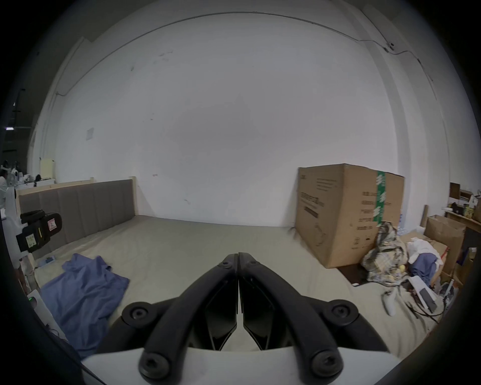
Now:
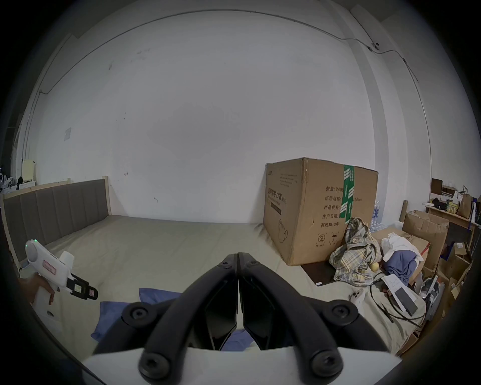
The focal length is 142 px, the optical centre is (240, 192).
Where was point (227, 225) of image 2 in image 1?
[259, 229]
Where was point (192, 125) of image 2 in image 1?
[225, 128]
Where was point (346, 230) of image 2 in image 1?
[378, 233]
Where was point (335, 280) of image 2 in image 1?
[369, 280]
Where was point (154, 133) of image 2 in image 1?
[185, 135]
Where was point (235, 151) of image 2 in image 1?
[268, 155]
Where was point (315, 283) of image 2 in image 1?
[352, 283]
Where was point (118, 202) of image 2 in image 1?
[146, 202]
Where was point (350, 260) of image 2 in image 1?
[383, 261]
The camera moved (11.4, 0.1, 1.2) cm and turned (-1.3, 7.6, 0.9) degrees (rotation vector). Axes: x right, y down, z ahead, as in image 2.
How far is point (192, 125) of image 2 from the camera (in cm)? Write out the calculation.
Match in image 1: (225, 128)
Lens distortion: too large to triangulate
Depth ≈ 101.8 cm
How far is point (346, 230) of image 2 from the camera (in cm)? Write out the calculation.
Match in image 1: (378, 233)
Lens distortion: too large to triangulate
Depth ≈ 58.0 cm
